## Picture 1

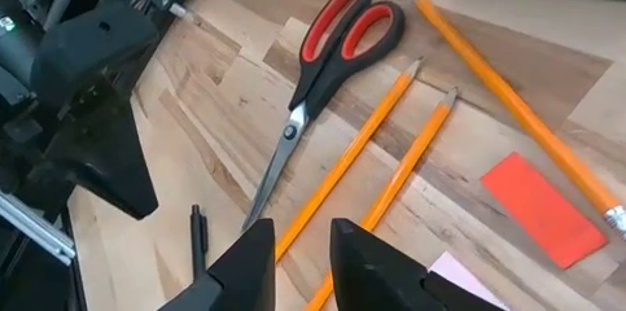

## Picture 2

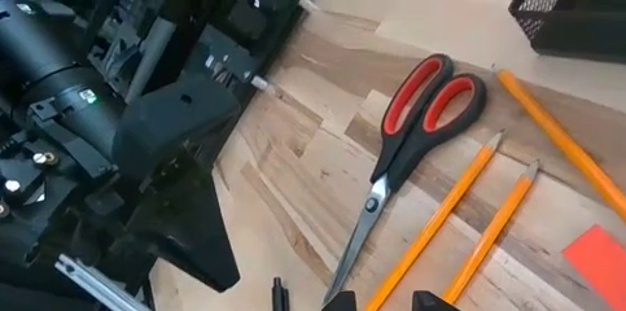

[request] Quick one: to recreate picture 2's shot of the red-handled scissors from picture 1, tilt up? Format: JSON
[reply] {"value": "yes"}
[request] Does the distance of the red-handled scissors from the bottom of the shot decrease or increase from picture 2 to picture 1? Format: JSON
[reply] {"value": "increase"}
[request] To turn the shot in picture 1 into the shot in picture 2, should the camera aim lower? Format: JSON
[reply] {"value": "no"}
